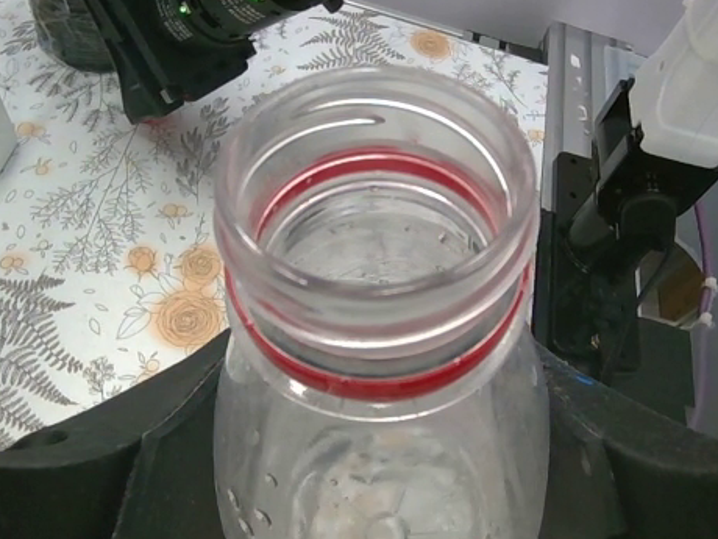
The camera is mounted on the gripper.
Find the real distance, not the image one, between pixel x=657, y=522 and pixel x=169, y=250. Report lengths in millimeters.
412 mm.

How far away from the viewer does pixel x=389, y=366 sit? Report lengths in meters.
0.082 m.

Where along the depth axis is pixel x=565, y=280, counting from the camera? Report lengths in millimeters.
467 mm.

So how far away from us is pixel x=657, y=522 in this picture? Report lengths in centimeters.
5.5 cm.

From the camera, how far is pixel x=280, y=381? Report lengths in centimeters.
8.8 cm.

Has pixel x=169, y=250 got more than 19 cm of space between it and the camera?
Yep.

